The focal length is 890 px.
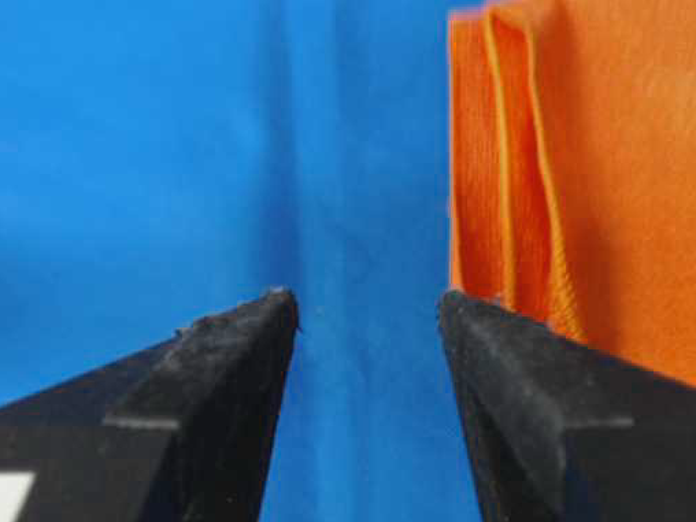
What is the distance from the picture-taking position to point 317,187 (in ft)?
1.054

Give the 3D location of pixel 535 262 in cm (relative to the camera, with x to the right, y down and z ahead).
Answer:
(6.3, 0.0, 29.7)

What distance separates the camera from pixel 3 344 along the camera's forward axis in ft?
1.075

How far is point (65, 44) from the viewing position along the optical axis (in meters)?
0.368

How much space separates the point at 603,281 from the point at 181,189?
0.513 feet

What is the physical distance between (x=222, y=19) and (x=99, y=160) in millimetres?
74

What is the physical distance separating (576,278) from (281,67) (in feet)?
0.449

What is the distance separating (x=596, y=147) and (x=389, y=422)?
11.8 cm

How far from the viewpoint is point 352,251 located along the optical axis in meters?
0.311

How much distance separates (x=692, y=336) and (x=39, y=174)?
248 mm

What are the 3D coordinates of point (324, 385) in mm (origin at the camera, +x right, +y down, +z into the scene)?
(-8, 42, 301)

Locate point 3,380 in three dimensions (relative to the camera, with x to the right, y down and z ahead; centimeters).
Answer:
(-12.4, 4.3, 32.3)

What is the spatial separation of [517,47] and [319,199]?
0.294ft

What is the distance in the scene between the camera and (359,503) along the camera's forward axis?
287mm

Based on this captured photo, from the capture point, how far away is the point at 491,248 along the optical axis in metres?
0.302

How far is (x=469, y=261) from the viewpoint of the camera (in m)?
0.301

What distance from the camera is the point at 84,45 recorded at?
1.200 ft

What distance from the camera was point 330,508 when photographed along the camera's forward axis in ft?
0.945
